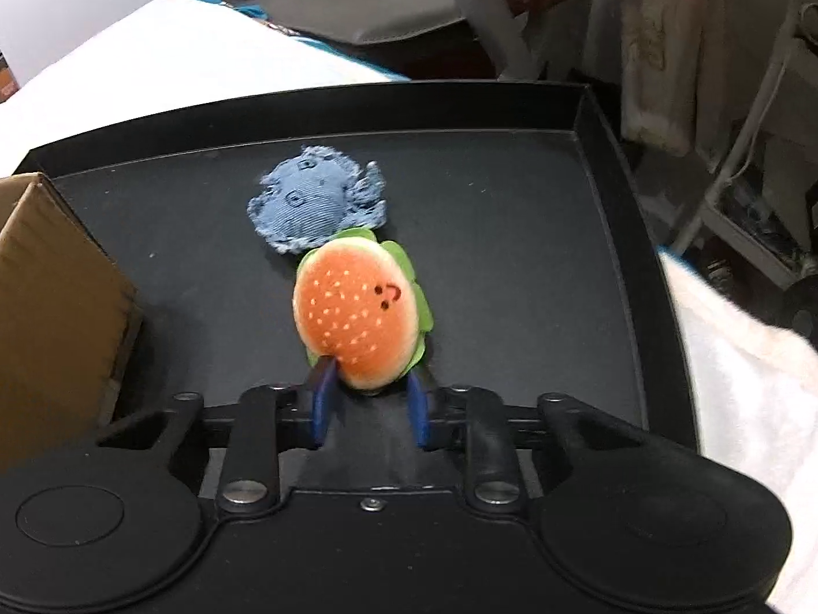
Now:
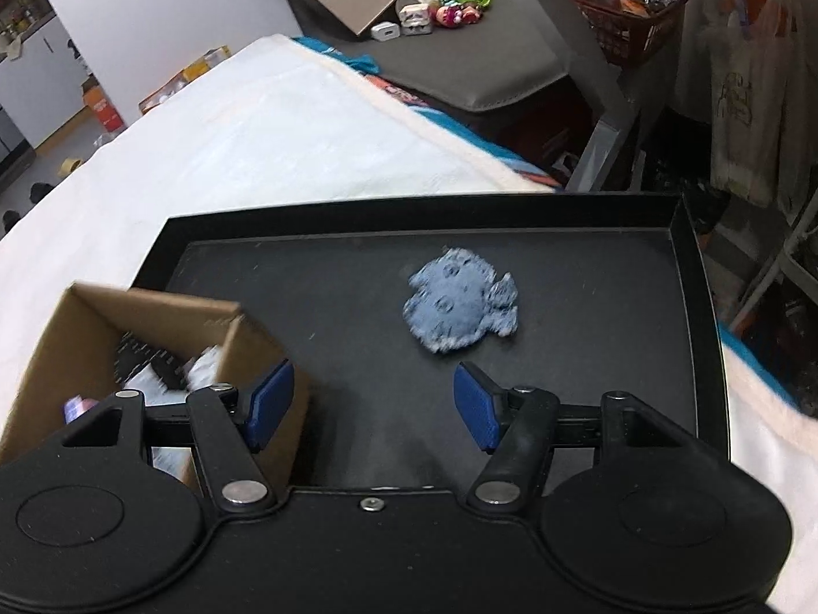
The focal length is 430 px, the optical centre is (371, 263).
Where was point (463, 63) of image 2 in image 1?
[355, 9]
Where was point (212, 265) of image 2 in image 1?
[67, 196]
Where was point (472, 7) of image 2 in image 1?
out of view
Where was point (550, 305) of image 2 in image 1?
[429, 203]
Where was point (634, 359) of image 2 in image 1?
[539, 260]
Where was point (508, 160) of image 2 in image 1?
[387, 74]
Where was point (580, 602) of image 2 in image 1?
on the gripper
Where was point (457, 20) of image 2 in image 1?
out of view
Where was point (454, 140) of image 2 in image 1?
[330, 58]
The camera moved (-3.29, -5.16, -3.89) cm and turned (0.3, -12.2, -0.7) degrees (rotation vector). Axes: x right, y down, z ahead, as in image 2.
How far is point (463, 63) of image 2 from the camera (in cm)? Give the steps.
In image 1: (355, 9)
Lens distortion: too large to triangulate
Depth: about 47.9 cm
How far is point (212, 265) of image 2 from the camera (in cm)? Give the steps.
In image 1: (67, 196)
Lens distortion: too large to triangulate
Depth: about 33.7 cm
